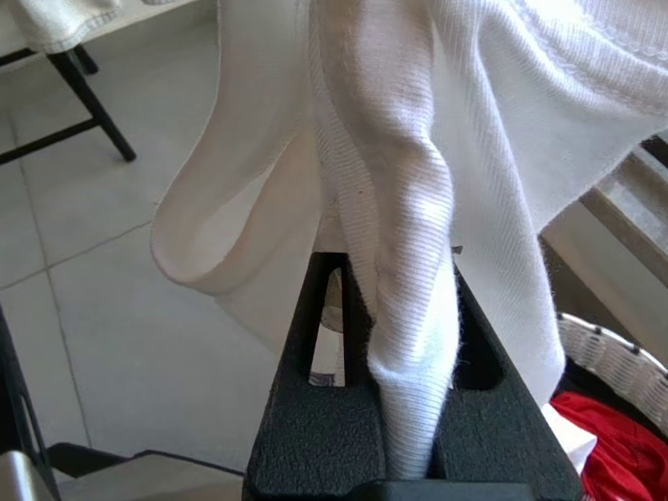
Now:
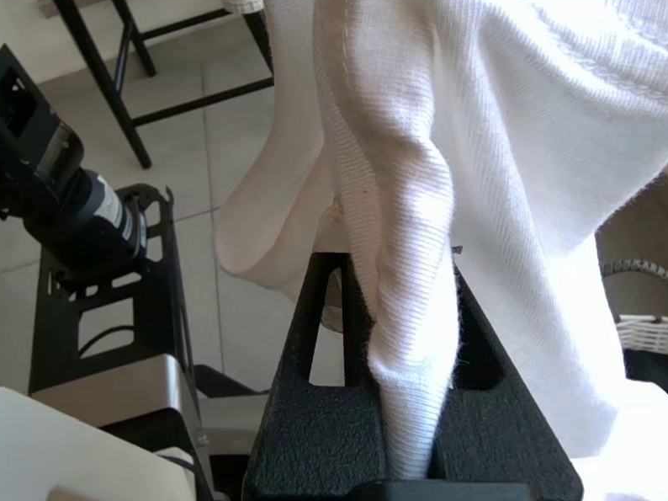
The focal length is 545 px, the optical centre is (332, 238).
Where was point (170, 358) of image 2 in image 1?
[16, 454]
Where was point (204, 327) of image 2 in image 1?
[57, 399]
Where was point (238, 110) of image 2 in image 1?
[60, 156]
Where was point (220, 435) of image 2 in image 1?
out of view
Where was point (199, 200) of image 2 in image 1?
[29, 261]
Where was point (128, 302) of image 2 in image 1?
out of view
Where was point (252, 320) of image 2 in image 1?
[112, 379]
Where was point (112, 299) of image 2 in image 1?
out of view
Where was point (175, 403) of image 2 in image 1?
out of view
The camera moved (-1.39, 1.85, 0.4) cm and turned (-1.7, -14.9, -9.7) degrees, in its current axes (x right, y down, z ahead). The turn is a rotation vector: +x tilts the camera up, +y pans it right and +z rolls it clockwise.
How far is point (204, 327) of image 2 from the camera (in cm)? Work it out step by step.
Same point in image 1: (57, 399)
Lens distortion: small
Without the rotation = (57, 399) rotated by (1.7, 14.9, 9.7) degrees = (199, 335)
Shift in y = 335 - 327 = 8 px, too small to triangulate
Depth ~ 111.0 cm
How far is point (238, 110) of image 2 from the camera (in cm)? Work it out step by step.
Same point in image 1: (60, 156)
Lens distortion: small
Without the rotation = (60, 156) rotated by (1.7, 14.9, 9.7) degrees = (235, 117)
Shift in y = 117 - 110 = 7 px, too small to triangulate
Depth ~ 149.6 cm
